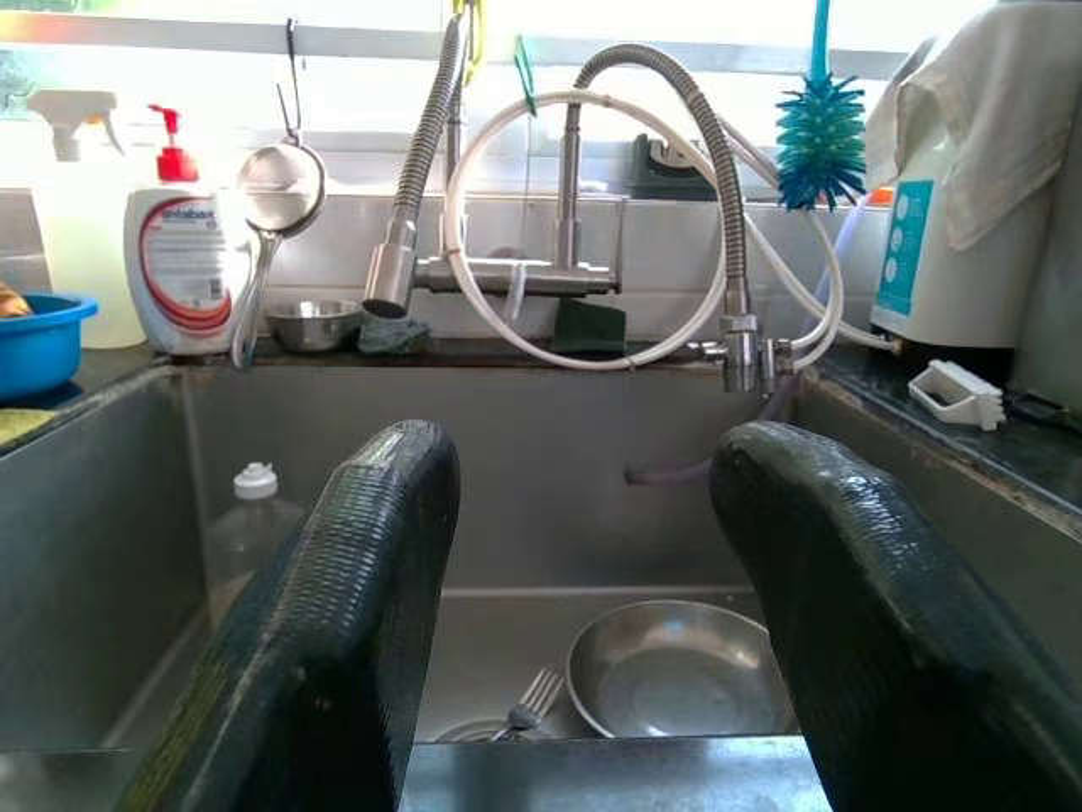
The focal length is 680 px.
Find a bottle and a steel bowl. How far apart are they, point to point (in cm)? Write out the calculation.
Bottle: pixel (80, 193), depth ~ 52.3 cm
Steel bowl: pixel (301, 325), depth ~ 54.7 cm
Difference in the image plane ~ 19.1 cm
Depth difference = 54.7 - 52.3 = 2.4 cm
Straight-line distance = sqrt(difference in the image plane**2 + depth difference**2) = sqrt(19.1**2 + 2.4**2) = 19.3 cm
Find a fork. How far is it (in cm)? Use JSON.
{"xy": [528, 714], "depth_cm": 47.5}
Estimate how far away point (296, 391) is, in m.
0.55
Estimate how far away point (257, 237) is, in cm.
55.3
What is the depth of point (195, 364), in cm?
54.2
